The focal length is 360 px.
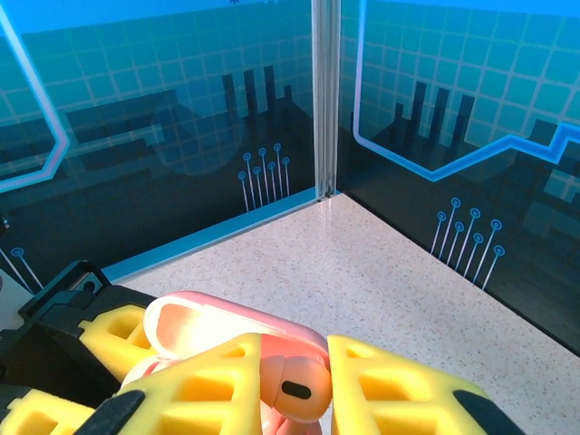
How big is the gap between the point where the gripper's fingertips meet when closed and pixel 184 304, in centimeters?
3.8

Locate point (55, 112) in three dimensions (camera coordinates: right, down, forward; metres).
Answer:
(-0.360, -0.166, 0.536)

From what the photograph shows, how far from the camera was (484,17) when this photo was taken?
45.3cm

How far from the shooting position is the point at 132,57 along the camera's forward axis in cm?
55.4

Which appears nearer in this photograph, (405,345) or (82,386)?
(82,386)

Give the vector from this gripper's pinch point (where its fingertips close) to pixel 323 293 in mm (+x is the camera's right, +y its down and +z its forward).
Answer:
(55, 89, 517)

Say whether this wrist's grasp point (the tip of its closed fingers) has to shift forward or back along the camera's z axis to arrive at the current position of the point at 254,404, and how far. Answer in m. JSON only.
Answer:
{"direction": "back", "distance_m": 0.032}

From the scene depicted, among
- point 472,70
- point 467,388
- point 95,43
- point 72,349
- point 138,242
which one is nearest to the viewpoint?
point 467,388

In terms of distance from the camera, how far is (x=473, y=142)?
20.71 inches

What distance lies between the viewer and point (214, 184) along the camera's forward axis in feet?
2.447

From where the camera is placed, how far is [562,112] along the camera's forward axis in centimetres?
41.5

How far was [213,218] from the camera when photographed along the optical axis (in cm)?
78.7

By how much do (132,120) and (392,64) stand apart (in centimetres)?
45.5

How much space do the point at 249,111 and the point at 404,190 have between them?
34.2 centimetres

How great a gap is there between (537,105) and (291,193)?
1.776 feet

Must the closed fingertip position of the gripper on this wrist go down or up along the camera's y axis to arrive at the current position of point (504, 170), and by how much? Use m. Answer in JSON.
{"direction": "up", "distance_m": 0.106}

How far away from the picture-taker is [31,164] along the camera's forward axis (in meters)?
0.552

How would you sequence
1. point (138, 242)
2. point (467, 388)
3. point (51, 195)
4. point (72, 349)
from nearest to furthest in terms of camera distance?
point (467, 388) → point (72, 349) → point (51, 195) → point (138, 242)

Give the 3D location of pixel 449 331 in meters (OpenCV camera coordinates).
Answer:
(0.242, 0.168, 0.537)

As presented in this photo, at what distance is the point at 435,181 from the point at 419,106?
0.130 m

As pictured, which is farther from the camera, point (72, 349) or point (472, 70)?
point (472, 70)

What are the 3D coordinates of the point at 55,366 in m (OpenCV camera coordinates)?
(-0.089, 0.055, 0.133)

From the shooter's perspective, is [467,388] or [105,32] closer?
[467,388]

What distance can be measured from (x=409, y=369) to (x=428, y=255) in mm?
647

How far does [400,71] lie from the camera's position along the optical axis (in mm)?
596

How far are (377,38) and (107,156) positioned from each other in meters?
0.510

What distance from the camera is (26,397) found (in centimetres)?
10.8
